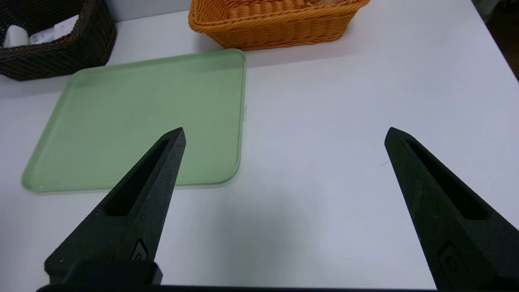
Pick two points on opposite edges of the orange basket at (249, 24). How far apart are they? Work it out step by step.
Physical size ≈ 25.8 cm
Opposite edges: (189, 24), (347, 24)
Apparent size = 347 - 189 = 158 px
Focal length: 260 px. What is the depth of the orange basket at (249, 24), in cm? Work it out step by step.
Distance from the camera = focal length · physical size / apparent size = 260 · 25.8 / 158 = 42.5 cm
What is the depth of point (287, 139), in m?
0.393
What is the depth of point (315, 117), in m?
0.402
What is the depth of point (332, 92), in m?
0.418
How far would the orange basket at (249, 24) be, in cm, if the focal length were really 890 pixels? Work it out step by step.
Distance from the camera = focal length · physical size / apparent size = 890 · 25.8 / 158 = 145.3 cm
